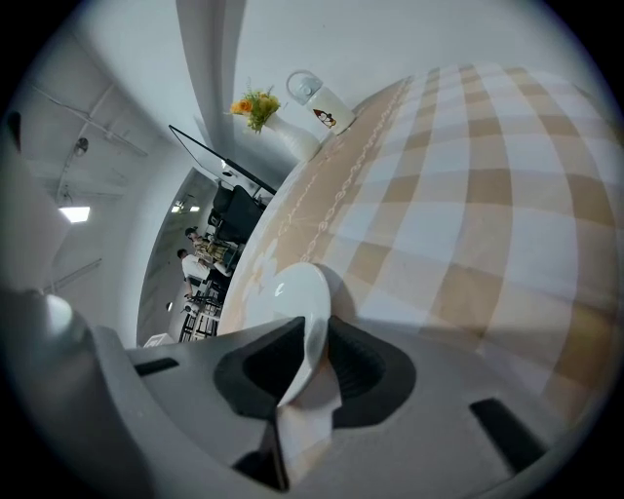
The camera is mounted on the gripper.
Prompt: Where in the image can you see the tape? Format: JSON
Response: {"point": null}

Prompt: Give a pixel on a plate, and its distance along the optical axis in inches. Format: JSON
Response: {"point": [292, 298], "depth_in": 6.2}

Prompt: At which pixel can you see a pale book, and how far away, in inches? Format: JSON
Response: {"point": null, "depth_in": null}

